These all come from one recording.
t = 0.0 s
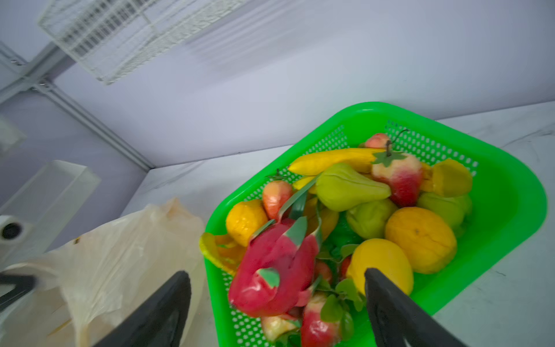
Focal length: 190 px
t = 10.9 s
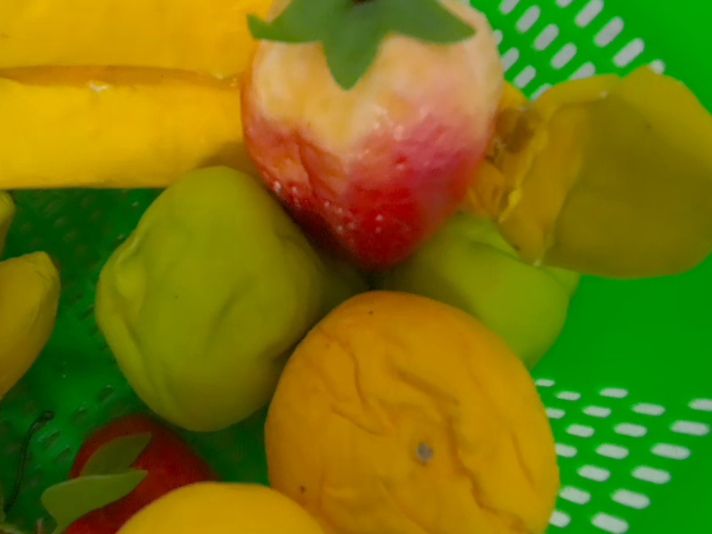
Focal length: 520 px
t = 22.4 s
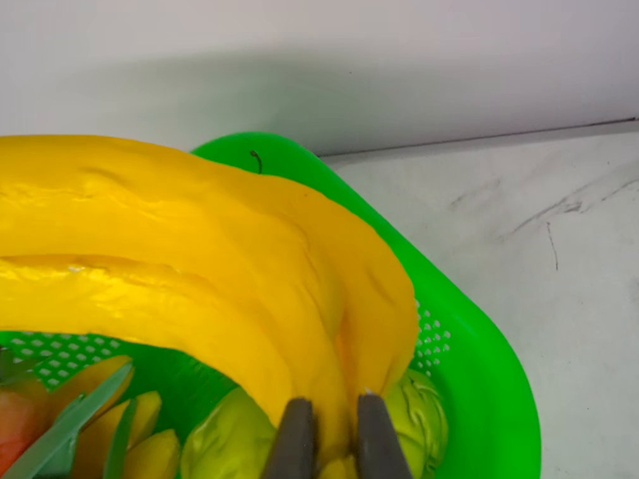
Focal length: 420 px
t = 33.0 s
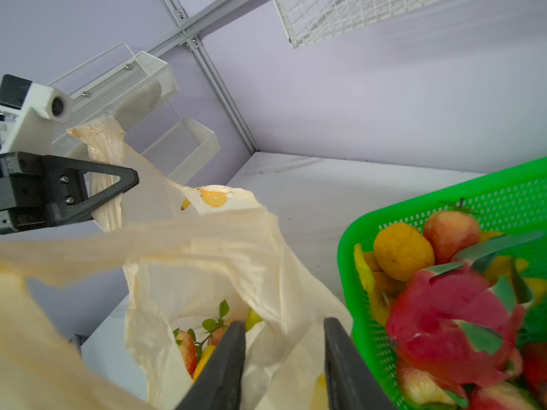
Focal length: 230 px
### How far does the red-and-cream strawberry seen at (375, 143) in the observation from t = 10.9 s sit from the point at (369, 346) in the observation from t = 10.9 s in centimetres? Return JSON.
{"value_cm": 4.1}

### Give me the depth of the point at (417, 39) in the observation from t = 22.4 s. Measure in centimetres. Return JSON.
{"value_cm": 28.9}

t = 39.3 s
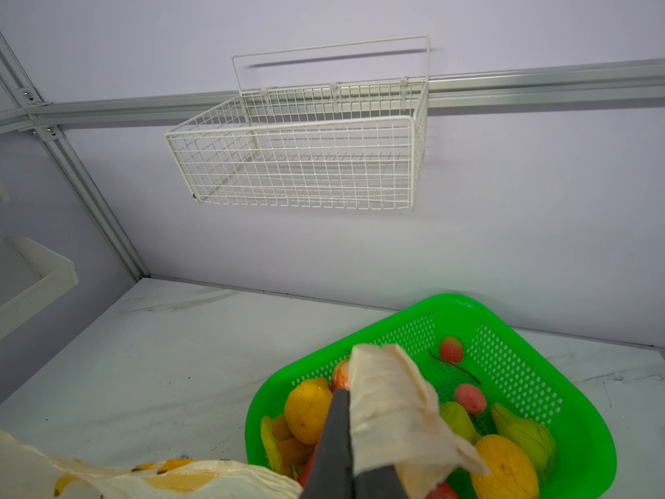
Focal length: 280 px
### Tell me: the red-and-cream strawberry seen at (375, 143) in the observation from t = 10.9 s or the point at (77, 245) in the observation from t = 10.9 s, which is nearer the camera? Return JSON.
{"value": "red-and-cream strawberry seen at (375, 143) in the observation from t = 10.9 s"}

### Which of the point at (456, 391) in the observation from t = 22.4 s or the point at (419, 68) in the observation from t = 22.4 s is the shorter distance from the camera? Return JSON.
{"value": "point at (456, 391) in the observation from t = 22.4 s"}

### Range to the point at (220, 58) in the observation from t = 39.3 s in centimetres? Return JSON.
{"value_cm": 40.7}

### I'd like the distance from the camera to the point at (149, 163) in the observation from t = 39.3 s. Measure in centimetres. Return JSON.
{"value_cm": 58.3}

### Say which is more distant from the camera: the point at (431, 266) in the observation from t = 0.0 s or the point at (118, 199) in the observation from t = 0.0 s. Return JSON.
{"value": "point at (118, 199) in the observation from t = 0.0 s"}

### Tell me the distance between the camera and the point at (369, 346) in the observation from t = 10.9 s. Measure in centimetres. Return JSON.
{"value_cm": 11.8}

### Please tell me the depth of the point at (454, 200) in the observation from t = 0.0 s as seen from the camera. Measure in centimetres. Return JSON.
{"value_cm": 23.1}

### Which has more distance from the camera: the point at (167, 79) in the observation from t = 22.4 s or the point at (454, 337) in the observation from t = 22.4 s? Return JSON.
{"value": "point at (167, 79) in the observation from t = 22.4 s"}

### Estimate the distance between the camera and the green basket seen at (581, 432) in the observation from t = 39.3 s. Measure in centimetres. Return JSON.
{"value_cm": 30.0}

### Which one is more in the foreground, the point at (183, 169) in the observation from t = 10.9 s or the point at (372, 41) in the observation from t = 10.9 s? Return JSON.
{"value": "point at (372, 41) in the observation from t = 10.9 s"}

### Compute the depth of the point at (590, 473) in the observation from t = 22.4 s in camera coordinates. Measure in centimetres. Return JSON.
{"value_cm": 27.9}

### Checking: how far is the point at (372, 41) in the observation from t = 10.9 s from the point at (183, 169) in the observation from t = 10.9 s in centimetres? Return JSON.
{"value_cm": 7.9}

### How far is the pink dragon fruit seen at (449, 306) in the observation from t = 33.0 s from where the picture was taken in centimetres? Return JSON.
{"value_cm": 20.1}

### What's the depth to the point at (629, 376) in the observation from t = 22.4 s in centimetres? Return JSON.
{"value_cm": 29.3}

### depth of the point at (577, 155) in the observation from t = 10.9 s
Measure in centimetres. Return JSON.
{"value_cm": 12.9}

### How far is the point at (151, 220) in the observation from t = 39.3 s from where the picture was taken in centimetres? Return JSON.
{"value_cm": 68.3}

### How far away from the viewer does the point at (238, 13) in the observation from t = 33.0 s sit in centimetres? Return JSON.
{"value_cm": 51.4}

